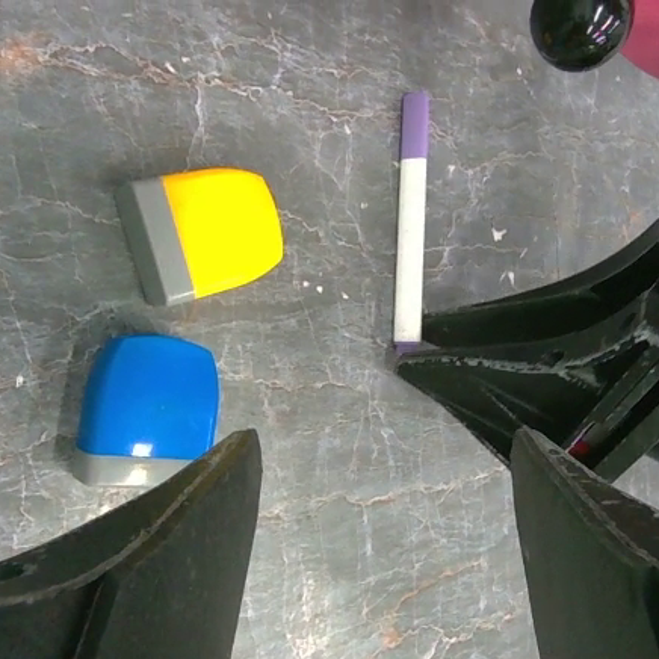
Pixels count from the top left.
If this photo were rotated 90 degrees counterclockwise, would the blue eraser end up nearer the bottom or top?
bottom

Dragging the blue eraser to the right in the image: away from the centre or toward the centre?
toward the centre

